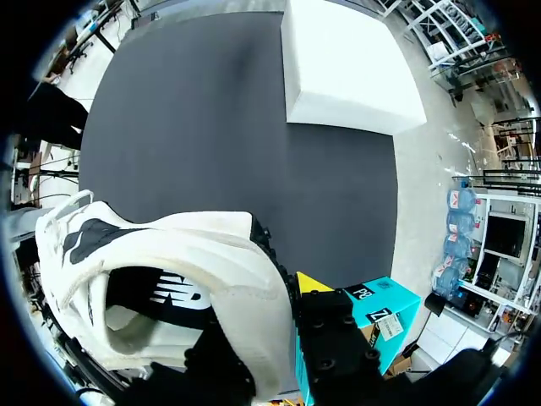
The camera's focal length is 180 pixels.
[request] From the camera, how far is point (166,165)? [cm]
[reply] ~32.8 cm
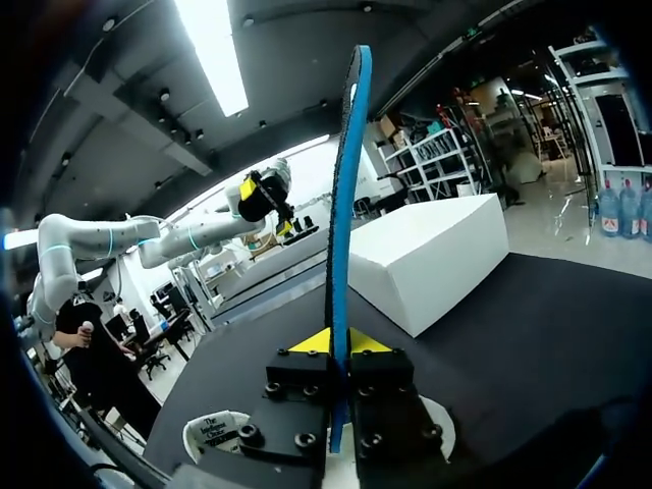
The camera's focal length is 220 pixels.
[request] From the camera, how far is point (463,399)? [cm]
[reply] ~17.3 cm
